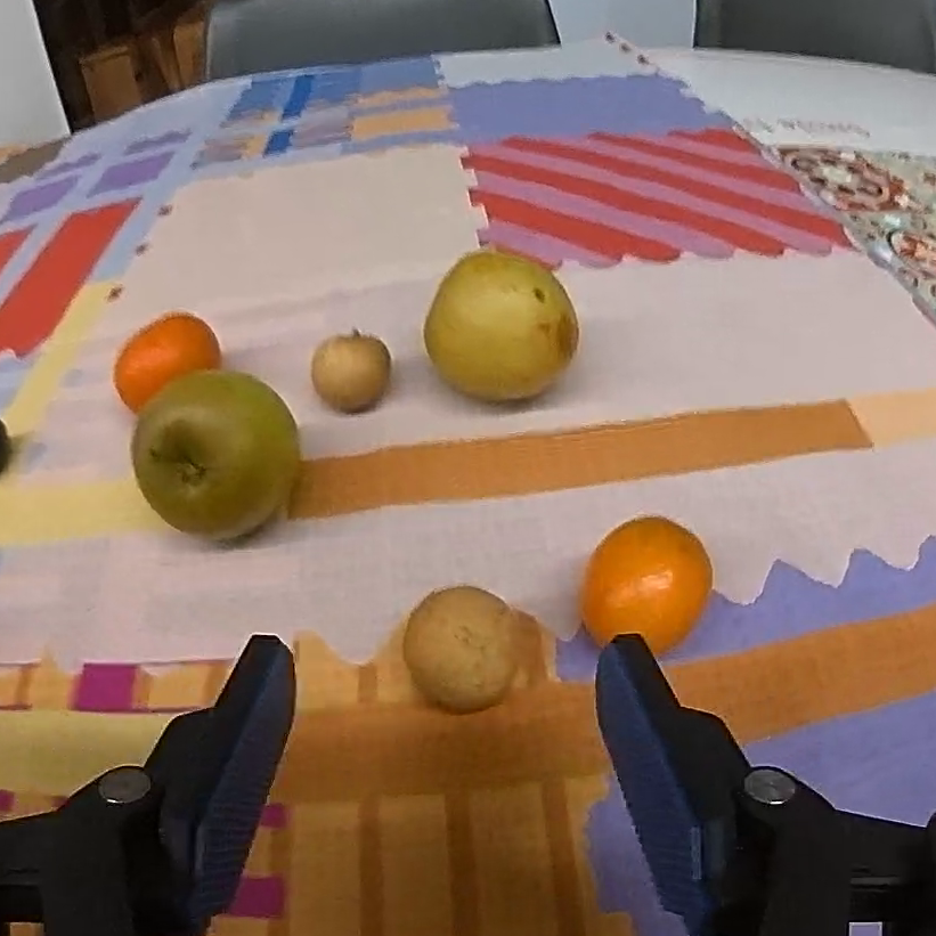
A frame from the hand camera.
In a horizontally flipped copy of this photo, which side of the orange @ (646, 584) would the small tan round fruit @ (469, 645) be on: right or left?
right

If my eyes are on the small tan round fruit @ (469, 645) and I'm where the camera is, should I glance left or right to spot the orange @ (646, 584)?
right

